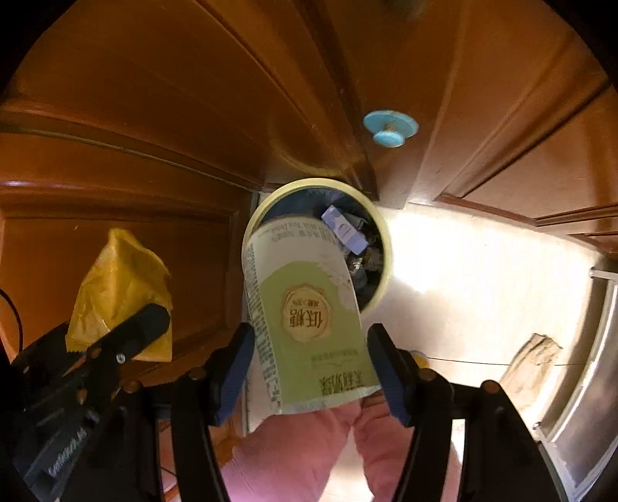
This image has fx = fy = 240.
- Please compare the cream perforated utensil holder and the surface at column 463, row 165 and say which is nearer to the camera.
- This photo doesn't show any cream perforated utensil holder.
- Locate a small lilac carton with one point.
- column 344, row 228
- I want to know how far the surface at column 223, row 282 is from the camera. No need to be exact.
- The surface at column 223, row 282 sits about 53 cm away.
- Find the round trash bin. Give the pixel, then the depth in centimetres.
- column 388, row 247, 32 cm
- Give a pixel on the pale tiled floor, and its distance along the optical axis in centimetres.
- column 464, row 278, 48 cm
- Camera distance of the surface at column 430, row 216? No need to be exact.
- Depth: 48 cm.
